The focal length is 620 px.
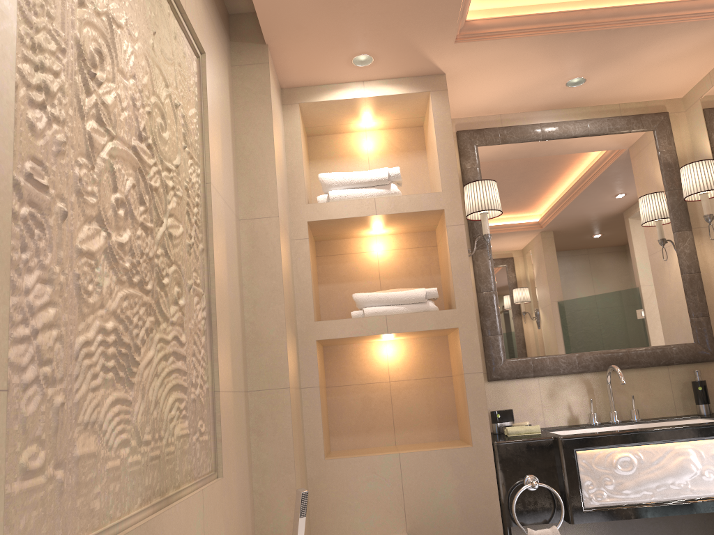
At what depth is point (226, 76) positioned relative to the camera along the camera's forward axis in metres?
2.34

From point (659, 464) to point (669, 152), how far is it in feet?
5.36

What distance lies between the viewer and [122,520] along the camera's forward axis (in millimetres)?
1083

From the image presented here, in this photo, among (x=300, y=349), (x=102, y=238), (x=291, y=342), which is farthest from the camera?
(x=300, y=349)

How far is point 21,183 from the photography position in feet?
2.85

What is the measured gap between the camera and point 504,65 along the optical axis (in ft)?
9.24

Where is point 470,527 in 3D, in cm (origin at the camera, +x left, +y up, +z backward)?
(-45, -103, -245)

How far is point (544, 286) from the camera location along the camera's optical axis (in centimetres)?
312

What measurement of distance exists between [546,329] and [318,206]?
1.30 m

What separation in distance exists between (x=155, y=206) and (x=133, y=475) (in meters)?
0.61

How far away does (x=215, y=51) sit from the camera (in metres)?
2.18

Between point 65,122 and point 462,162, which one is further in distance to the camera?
point 462,162

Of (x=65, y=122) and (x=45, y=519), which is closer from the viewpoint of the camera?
(x=45, y=519)

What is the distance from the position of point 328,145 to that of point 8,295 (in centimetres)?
252

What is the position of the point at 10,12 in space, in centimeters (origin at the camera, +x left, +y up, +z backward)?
(47, 35, -84)

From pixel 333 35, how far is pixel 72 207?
5.59ft

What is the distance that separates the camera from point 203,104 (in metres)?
1.98

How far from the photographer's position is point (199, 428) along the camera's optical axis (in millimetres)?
1647

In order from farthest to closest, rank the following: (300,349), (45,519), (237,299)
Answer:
1. (300,349)
2. (237,299)
3. (45,519)

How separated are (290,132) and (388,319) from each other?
0.96m

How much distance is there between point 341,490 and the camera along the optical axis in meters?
2.49

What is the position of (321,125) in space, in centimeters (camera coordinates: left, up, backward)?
(18, 71, -308)

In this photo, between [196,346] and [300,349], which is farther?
[300,349]
